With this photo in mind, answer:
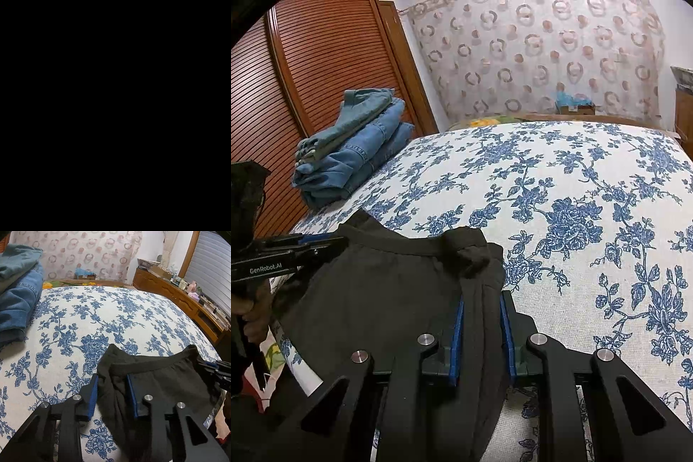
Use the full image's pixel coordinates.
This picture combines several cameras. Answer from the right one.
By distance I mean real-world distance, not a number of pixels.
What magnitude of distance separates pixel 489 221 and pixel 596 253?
0.095m

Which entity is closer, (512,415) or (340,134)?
(512,415)

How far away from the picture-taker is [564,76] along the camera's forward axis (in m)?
1.408

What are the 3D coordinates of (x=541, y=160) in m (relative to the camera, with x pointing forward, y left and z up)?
(0.260, -0.097, 0.090)

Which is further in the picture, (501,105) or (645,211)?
(501,105)

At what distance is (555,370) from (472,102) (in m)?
2.295

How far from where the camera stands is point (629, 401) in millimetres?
39

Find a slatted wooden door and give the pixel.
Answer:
(269, 107)

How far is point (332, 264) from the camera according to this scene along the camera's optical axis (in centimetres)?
20.6

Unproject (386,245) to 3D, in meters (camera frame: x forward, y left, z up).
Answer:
(0.202, 0.070, -0.013)

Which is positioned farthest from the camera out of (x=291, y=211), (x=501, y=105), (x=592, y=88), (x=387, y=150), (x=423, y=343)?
(x=501, y=105)

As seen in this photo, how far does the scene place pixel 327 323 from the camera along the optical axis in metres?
0.150

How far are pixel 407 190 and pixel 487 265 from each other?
0.643 ft

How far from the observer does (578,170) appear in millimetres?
221

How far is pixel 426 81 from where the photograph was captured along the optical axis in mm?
1928

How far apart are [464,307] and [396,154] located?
1.422 feet

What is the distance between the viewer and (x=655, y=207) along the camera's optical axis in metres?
0.147

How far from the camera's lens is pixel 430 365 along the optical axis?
0.213 feet
